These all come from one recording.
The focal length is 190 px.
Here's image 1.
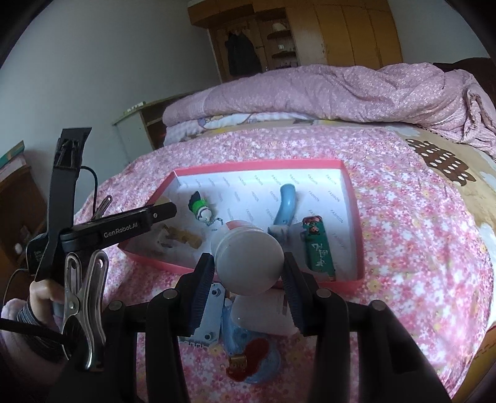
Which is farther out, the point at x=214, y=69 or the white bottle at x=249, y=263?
The point at x=214, y=69 is deeper.

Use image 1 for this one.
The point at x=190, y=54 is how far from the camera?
206.6 centimetres, roughly.

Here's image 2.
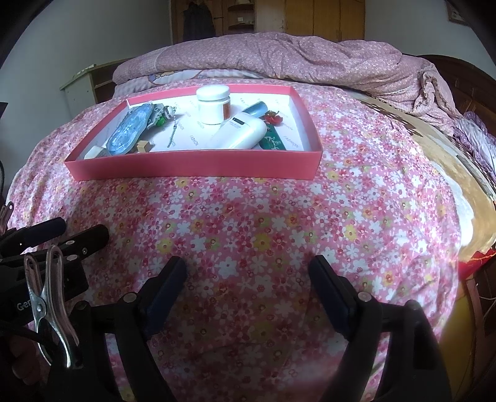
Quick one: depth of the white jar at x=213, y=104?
The depth is 19.5 centimetres.

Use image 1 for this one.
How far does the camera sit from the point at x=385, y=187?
Approximately 20.1 centimetres.

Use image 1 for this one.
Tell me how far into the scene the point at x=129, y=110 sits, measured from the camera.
It's 116.9 centimetres away.

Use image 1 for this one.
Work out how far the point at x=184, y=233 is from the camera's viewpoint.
Estimated at 23.2 centimetres.

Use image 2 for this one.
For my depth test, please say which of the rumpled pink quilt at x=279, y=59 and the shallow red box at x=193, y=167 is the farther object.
The rumpled pink quilt, I'd say.

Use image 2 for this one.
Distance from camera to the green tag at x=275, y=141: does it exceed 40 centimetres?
No.

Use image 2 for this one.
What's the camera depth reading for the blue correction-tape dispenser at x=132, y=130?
It's about 17.7 centimetres away.

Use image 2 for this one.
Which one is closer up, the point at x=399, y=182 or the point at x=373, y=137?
The point at x=399, y=182 sits closer.

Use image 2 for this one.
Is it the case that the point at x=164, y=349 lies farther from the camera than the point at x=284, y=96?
No.

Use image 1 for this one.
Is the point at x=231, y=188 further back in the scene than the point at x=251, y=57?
No.

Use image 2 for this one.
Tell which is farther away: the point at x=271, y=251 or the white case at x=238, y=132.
The white case at x=238, y=132 is the farther one.

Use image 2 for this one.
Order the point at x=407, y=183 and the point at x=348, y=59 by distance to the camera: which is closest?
Going with the point at x=407, y=183.

